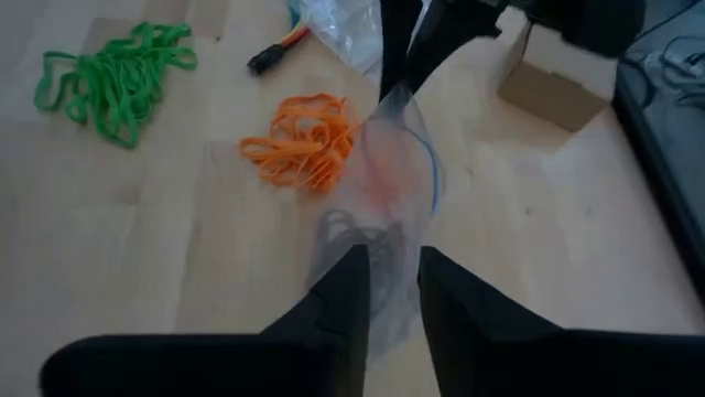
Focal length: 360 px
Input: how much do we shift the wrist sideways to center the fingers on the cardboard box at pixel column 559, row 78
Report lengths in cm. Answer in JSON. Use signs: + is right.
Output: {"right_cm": 20.3}
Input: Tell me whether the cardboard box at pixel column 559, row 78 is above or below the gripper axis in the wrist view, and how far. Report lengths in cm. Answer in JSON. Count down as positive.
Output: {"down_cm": -4.4}
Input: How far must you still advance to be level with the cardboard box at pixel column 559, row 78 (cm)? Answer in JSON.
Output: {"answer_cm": 29.9}
